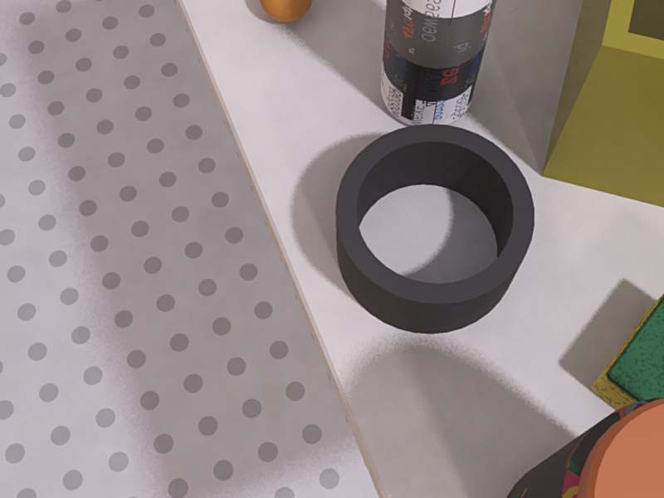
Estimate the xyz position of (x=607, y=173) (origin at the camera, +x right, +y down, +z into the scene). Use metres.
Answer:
(0.146, -0.040, 0.444)

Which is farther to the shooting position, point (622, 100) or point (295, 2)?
point (295, 2)

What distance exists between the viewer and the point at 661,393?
0.386m

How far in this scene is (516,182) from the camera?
411 mm

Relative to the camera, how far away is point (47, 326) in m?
1.104

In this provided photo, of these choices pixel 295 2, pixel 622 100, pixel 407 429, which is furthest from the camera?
pixel 295 2

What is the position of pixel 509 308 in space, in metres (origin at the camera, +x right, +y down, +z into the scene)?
(0.092, 0.031, 0.437)

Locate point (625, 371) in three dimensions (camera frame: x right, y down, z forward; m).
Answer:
(0.136, 0.057, 0.390)

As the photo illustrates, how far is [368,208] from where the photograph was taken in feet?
1.503

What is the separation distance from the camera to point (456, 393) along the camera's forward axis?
0.420 metres

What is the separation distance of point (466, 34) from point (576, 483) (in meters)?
0.219

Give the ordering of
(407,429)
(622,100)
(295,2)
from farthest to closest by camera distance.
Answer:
(295,2) → (407,429) → (622,100)

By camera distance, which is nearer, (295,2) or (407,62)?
(407,62)

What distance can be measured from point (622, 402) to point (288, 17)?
0.282 m

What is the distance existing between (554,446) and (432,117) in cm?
18.5

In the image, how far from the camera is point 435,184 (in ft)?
1.522

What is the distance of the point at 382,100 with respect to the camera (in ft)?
1.597

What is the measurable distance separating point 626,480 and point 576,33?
0.313 meters

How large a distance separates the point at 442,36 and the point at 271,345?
0.740 meters

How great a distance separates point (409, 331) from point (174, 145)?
0.839m

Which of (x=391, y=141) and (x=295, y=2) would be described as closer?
(x=391, y=141)

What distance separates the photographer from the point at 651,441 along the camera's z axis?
260mm

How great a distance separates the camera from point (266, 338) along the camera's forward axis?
109.3 cm
